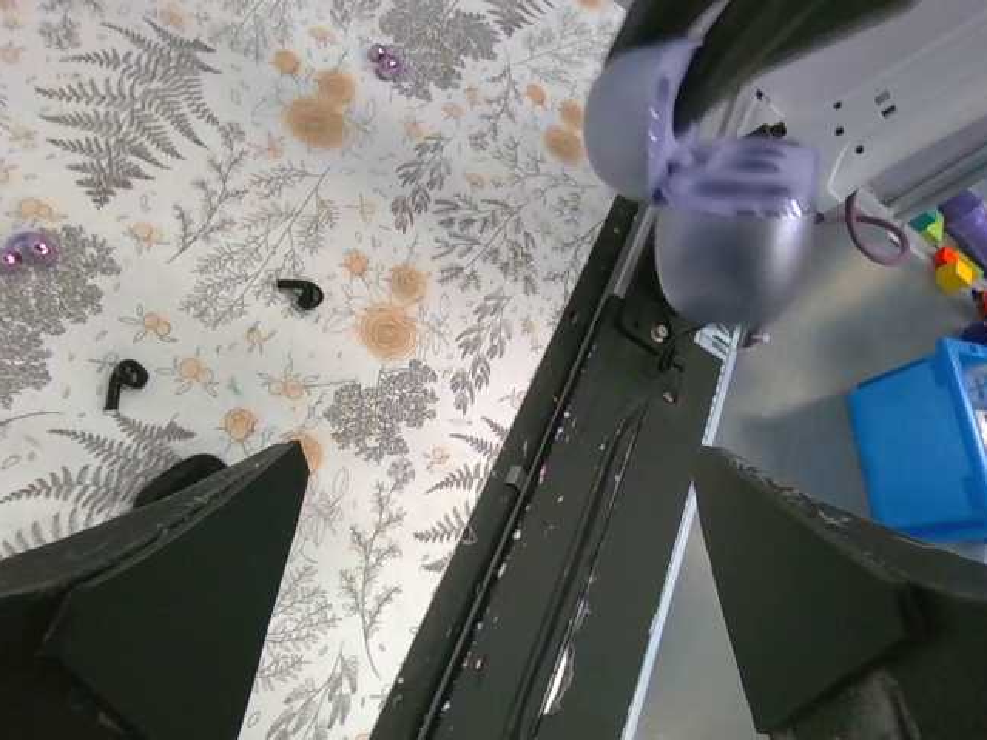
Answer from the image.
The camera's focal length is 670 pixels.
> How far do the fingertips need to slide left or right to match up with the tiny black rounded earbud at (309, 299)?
5 in to the left
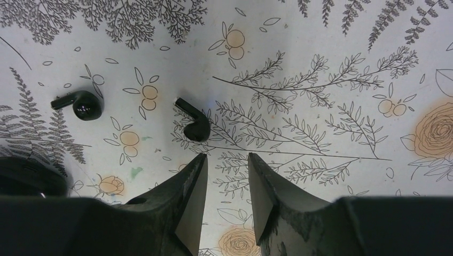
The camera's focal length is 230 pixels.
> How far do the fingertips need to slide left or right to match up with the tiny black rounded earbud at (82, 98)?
3 in to the left
